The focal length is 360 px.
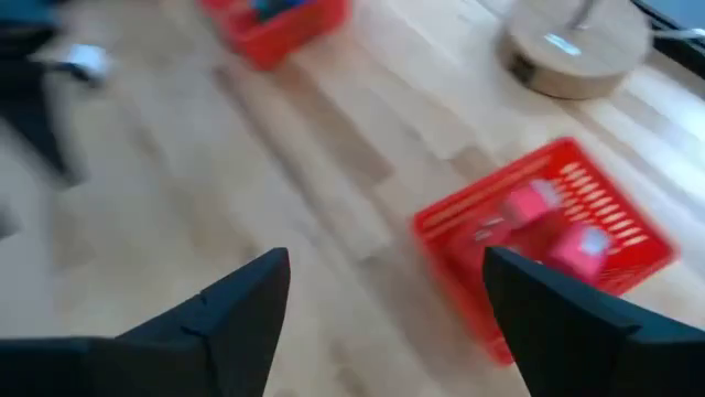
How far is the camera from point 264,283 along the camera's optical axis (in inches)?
3.25

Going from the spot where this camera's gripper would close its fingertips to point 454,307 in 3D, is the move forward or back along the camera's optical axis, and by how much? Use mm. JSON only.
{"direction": "forward", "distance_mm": 177}

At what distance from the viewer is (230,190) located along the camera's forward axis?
0.339m

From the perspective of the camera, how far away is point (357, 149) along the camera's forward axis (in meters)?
0.352

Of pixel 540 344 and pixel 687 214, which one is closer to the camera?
pixel 540 344

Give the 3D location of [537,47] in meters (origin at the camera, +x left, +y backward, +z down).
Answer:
(-0.175, -0.352, -0.150)

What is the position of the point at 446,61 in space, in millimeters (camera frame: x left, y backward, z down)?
(-95, -393, -152)

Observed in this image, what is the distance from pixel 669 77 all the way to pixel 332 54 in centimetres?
35.8

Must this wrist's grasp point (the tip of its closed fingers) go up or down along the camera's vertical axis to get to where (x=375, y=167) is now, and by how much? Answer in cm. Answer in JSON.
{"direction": "up", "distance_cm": 4.9}

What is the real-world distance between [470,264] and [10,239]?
0.417 metres

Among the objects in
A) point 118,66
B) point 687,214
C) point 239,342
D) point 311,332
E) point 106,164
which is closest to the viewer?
point 239,342

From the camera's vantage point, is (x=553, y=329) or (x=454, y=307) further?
(x=454, y=307)

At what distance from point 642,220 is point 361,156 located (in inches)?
9.00

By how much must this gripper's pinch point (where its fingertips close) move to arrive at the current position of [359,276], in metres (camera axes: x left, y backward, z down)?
(0.012, -0.192, 0.046)

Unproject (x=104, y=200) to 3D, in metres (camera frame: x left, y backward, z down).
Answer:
(0.248, -0.341, 0.001)

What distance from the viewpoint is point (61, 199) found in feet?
1.123

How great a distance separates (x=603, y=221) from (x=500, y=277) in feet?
0.779

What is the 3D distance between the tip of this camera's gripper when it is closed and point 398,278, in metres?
0.196

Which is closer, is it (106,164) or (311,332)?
(311,332)

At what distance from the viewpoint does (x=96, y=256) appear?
318 mm

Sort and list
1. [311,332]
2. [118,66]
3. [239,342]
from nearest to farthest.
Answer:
[239,342], [311,332], [118,66]

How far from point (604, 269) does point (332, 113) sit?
281 mm

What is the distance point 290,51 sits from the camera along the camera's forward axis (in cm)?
40.2

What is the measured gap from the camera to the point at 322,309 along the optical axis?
0.955ft

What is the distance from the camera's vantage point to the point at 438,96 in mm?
374

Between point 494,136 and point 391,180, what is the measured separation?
4.43 inches

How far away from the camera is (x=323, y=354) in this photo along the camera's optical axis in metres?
0.277
